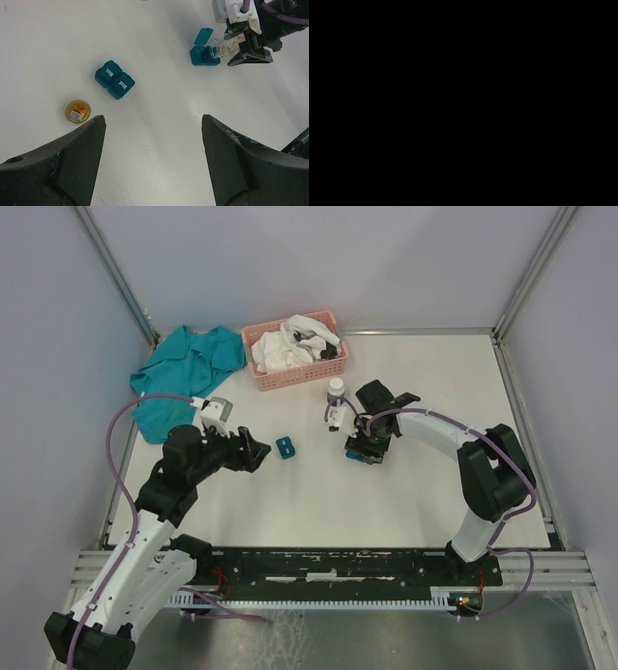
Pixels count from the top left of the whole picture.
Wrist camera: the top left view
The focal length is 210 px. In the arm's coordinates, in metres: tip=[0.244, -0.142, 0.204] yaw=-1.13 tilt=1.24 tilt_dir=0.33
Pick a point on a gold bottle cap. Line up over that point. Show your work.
Gold bottle cap: pixel (78, 112)
Where the gripper would land: (113, 142)
Error right in the image ≈ -0.057 m
Error up in the image ≈ 0.040 m
Image right, in the arm's axes = (cos(yaw), sin(yaw)) = (cos(-1.13), sin(-1.13)) = (0.427, -0.904)
Image up, in the arm's axes = (-sin(yaw), cos(yaw)) = (0.904, 0.427)
Move = error right · image right + error up · image up = -0.057 · (0.427, -0.904) + 0.040 · (0.904, 0.427) = (0.012, 0.069) m
New position = tip + move = (0.244, -0.142) + (0.012, 0.069) = (0.256, -0.073) m
Length of the move = √(0.012² + 0.069²) = 0.070 m
Lined up before the move (within 0.02 m)? 0.070 ≥ 0.02, so no
